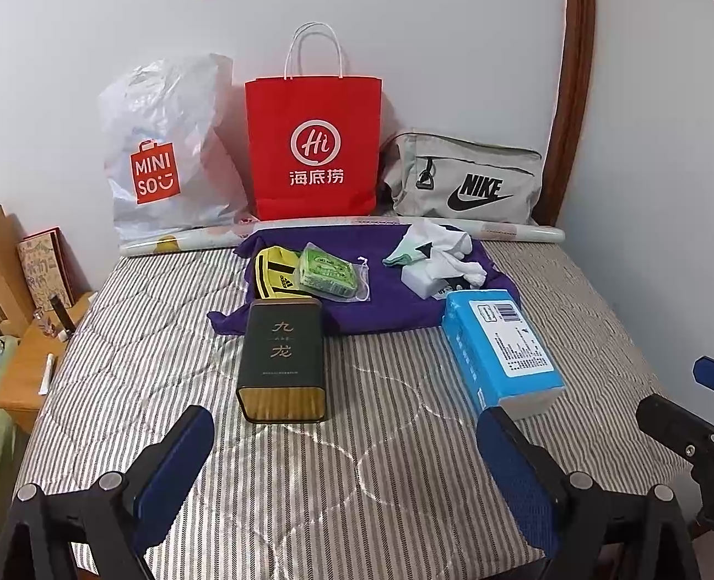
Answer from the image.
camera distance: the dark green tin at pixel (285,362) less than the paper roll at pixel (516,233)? yep
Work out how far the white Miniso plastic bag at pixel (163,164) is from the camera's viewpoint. 452mm
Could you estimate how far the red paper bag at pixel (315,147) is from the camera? 547mm
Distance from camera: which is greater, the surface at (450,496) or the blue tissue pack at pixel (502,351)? the blue tissue pack at pixel (502,351)
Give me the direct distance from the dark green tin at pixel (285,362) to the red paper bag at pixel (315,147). 402mm
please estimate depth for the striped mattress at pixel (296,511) 240mm
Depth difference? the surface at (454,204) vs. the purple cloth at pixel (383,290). 136mm
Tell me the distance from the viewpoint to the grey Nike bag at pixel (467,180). 595mm
